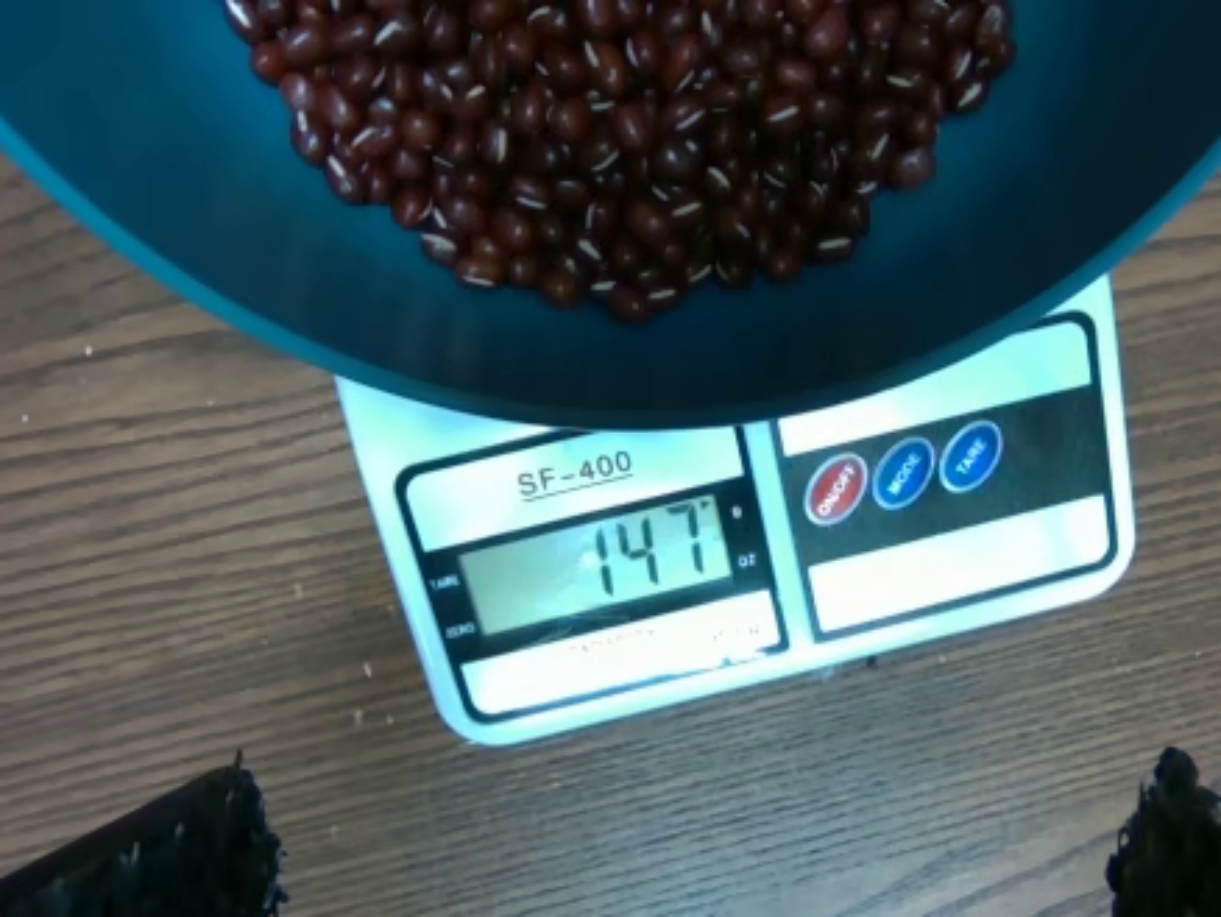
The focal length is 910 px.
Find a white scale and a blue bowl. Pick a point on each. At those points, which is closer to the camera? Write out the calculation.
White scale: at (642, 569), depth: about 18.4 cm
Blue bowl: at (115, 93), depth: about 10.9 cm
Compare the depths: 10.9 < 18.4
Closer: blue bowl
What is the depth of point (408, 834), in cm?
20.4
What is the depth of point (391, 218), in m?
0.145
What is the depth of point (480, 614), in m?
0.183
